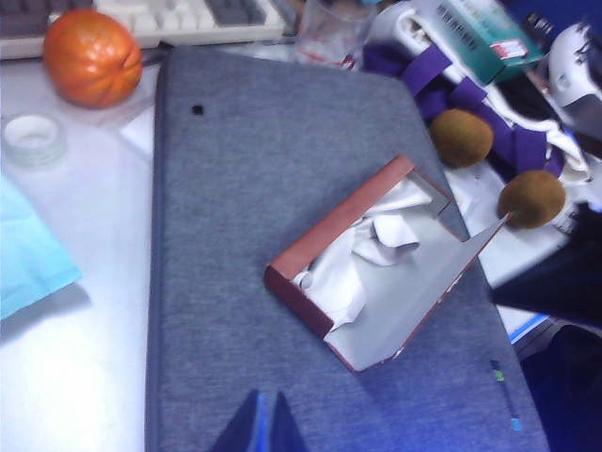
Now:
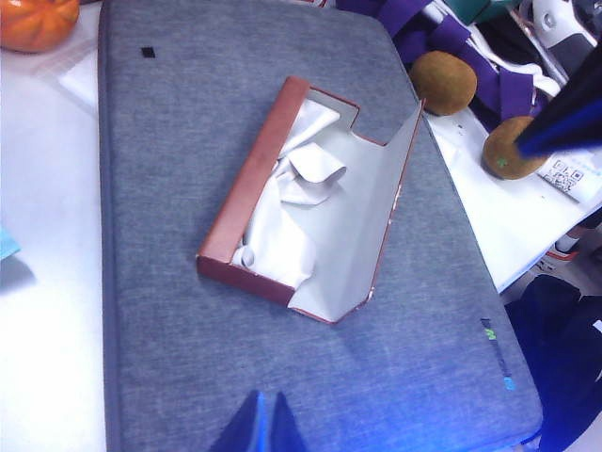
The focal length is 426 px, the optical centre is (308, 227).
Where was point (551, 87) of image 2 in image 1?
[566, 143]
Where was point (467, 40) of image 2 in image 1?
[484, 99]
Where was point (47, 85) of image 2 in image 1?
[110, 135]
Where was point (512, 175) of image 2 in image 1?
[526, 225]
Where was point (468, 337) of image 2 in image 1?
[478, 377]
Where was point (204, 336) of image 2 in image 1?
[233, 361]
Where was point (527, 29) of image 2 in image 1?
[542, 89]
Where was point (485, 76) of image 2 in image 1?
[501, 132]
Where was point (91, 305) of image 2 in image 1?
[137, 328]
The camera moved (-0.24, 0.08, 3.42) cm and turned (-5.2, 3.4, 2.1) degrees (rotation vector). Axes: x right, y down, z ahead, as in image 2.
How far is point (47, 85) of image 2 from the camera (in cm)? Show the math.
Same point in image 1: (110, 135)
Lens distortion: small
Corrected for the turn = (110, 135) rotated by (5.2, -3.4, -2.1) degrees = (69, 98)
Disparity in x = 69 − 47 = 22 px
Pixels from centre = 69 − 308 = -239 px
Depth = (focal length × move right − pixels from centre × move ahead) / disparity = (426 × (-0.24) − (-239) × 3.42) / 22 = (-102.24 − (-817.38)) / 22 = 715.14 / 22 = 32.5 cm
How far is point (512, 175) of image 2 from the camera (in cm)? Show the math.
Same point in image 1: (526, 225)
Lens distortion: small
Corrected for the turn = (526, 225) rotated by (5.2, -3.4, -2.1) degrees = (495, 179)
Disparity in x = 495 − 512 = -17 px
Pixels from centre = 495 − 308 = 187 px
Depth = (focal length × move right − pixels from centre × move ahead) / disparity = (426 × (-0.24) − 187 × 3.42) / (-17) = (-102.24 − 639.54) / (-17) = -741.78 / (-17) = 43.6 cm
